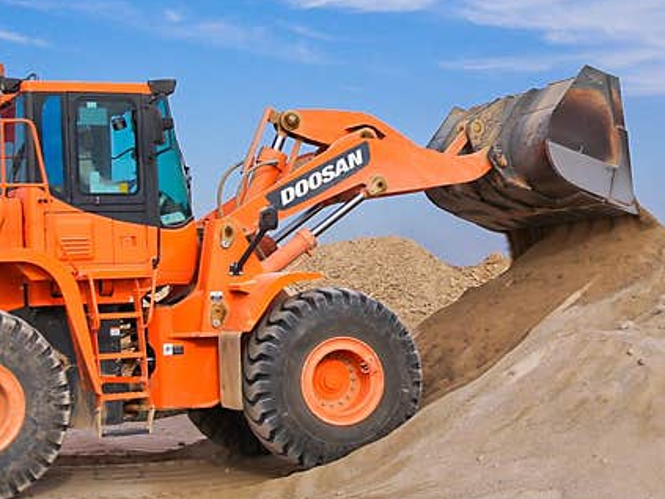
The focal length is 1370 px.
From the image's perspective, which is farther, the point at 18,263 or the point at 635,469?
the point at 18,263

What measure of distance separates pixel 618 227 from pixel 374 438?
3152 mm

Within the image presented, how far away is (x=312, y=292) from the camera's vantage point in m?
10.9

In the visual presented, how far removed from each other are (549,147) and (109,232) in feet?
12.1

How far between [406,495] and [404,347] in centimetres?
199

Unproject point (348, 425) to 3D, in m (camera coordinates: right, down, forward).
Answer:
(0.12, 1.37, 10.75)

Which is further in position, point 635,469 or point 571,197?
point 571,197

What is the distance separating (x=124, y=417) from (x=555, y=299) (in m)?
3.97

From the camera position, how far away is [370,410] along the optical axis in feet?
35.6

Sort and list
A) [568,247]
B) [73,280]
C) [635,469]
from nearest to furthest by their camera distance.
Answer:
1. [635,469]
2. [73,280]
3. [568,247]

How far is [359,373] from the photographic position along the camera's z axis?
10.9 metres

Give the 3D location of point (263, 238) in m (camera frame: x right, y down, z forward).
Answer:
(-0.57, -0.09, 11.37)

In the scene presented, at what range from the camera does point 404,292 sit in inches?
879

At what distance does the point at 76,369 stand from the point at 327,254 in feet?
50.4

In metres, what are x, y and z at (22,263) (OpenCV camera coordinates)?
(-2.37, 0.11, 10.42)

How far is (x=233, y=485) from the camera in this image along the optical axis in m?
10.8

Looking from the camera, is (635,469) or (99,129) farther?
(99,129)

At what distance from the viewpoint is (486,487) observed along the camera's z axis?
29.2 feet

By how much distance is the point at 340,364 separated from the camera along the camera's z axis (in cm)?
1090

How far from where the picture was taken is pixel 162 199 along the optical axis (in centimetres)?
1102

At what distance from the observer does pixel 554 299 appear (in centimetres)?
1218

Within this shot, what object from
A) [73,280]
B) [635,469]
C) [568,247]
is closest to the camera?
[635,469]

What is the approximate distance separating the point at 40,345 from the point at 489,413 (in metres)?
3.27
